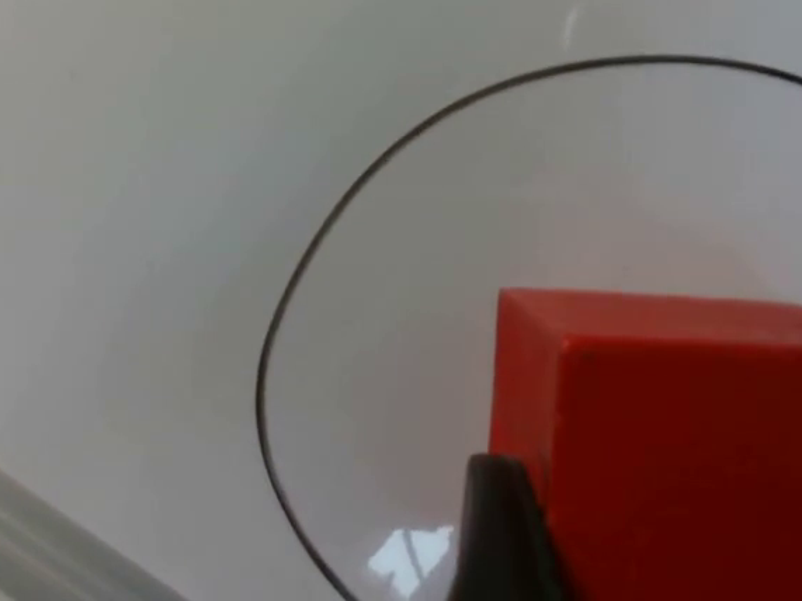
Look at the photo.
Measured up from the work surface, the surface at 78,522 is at 0 centimeters.
